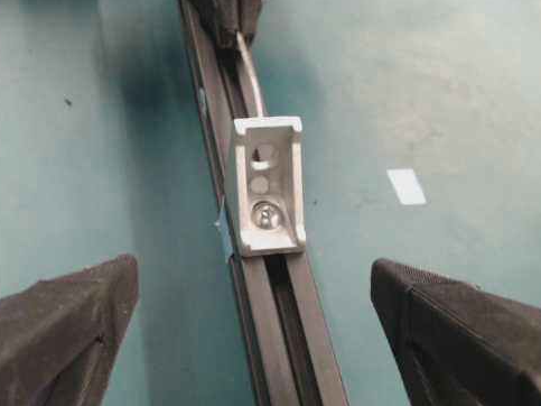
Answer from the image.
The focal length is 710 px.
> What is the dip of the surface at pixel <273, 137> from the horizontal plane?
82 deg
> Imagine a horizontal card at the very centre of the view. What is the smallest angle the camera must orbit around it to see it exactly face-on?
42 deg
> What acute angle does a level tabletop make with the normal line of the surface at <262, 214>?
83 deg
